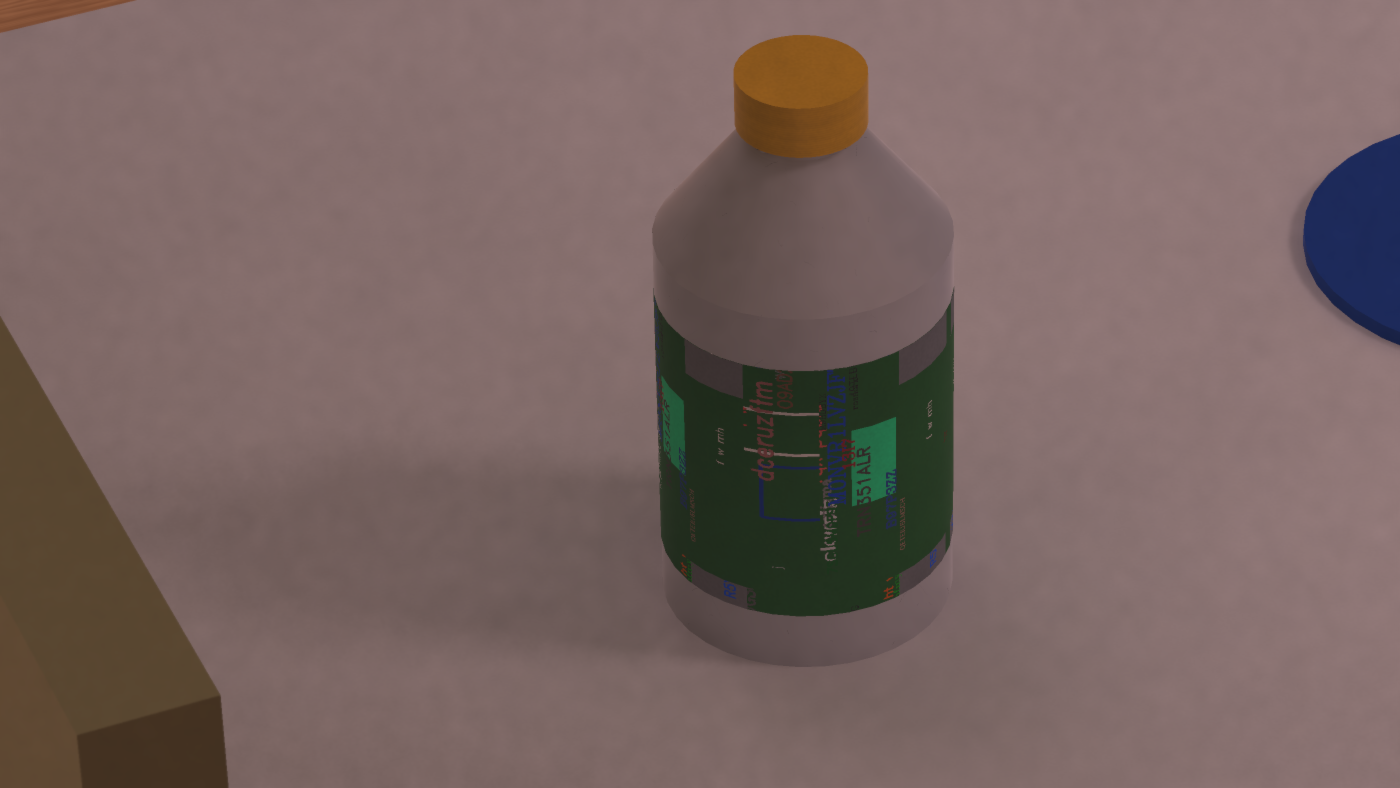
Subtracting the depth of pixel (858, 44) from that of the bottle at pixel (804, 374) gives -0.9 feet.
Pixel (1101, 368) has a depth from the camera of 4.9 feet.
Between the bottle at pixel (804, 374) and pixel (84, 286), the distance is 0.8 feet.
